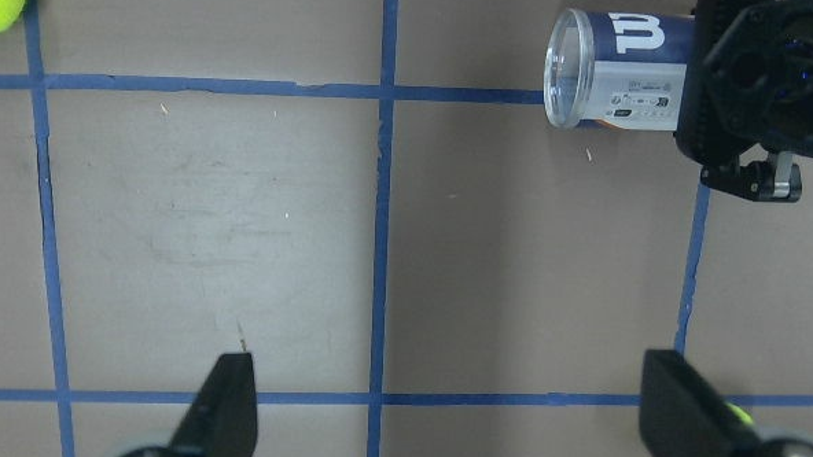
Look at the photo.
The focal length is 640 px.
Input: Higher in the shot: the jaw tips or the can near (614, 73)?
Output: the can near (614, 73)
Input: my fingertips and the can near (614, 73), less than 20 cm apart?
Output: no
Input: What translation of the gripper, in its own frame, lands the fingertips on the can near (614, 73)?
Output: right: 10.7 cm / up: 7.0 cm / forward: 23.6 cm
